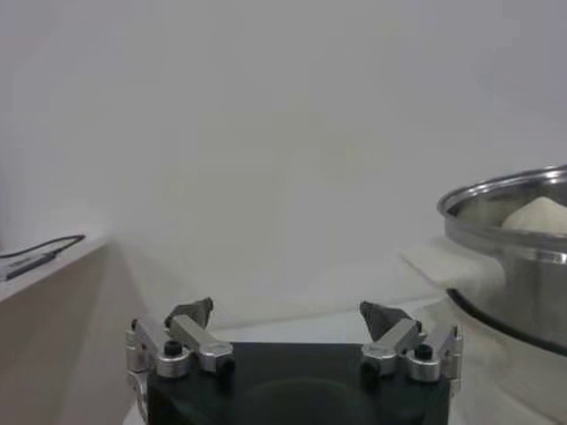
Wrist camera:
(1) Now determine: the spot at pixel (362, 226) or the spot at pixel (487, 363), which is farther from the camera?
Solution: spot at pixel (362, 226)
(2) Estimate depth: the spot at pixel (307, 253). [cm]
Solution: 64.9
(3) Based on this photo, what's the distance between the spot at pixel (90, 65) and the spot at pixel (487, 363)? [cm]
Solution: 68.3
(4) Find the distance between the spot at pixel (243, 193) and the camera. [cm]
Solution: 63.9
